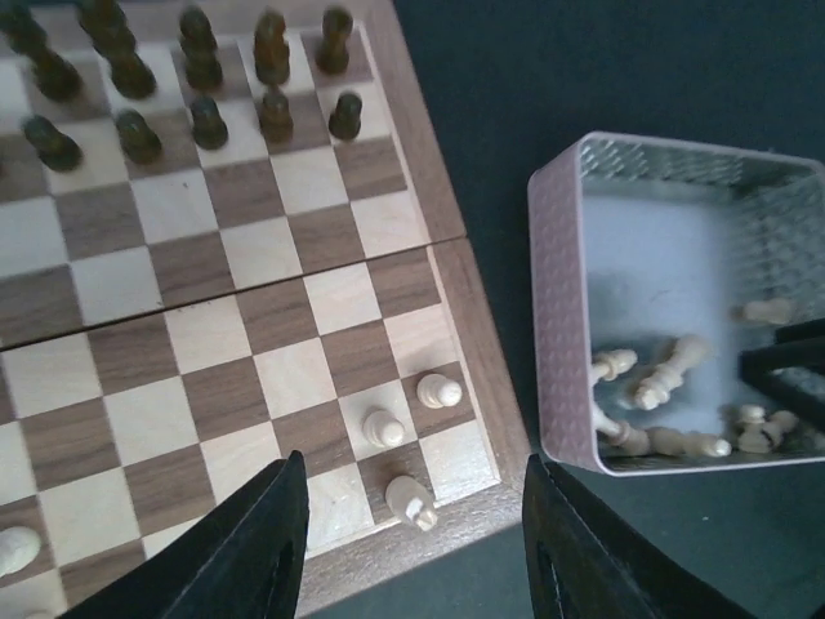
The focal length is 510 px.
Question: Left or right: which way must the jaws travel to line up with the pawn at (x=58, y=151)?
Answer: Left, as far as I can tell.

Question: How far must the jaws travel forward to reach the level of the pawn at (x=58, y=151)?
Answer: 0.14 m.

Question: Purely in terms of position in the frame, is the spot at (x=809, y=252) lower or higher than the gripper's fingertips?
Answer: In the frame, the spot at (x=809, y=252) appears higher than the gripper's fingertips.

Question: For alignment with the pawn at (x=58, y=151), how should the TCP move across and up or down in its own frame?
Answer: Move the gripper 0.15 m left and 0.04 m up.

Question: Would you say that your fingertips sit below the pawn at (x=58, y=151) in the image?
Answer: Yes.

